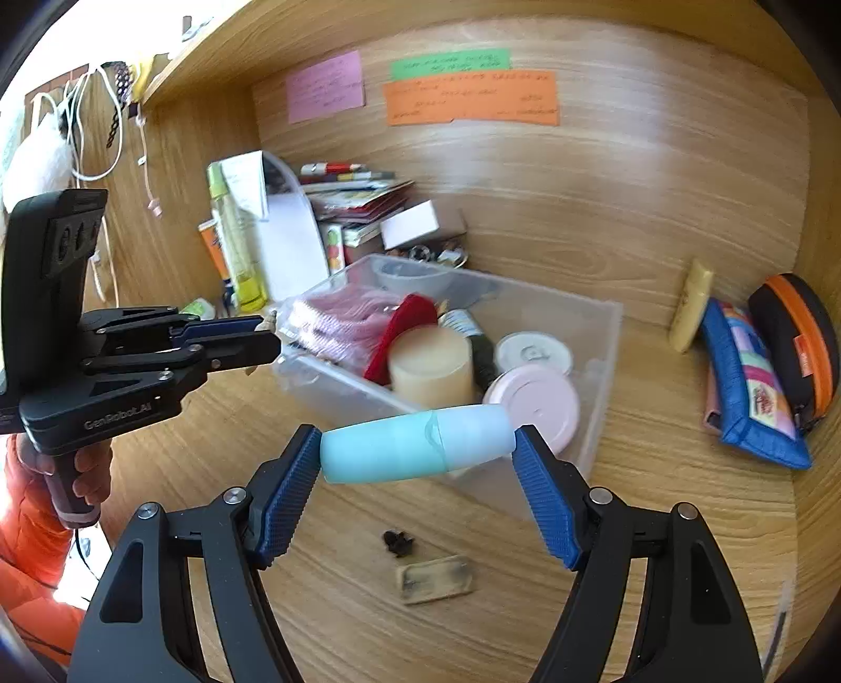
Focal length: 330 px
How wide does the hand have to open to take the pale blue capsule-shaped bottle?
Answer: ~2.3 cm
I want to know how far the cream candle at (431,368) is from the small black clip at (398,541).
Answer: ~10.6 cm
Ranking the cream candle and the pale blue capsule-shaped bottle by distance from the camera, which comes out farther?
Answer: The cream candle
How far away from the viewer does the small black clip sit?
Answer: ~16.5 cm
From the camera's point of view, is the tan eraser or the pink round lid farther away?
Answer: The pink round lid
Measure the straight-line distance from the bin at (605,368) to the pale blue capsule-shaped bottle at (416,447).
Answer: ~12.8 cm
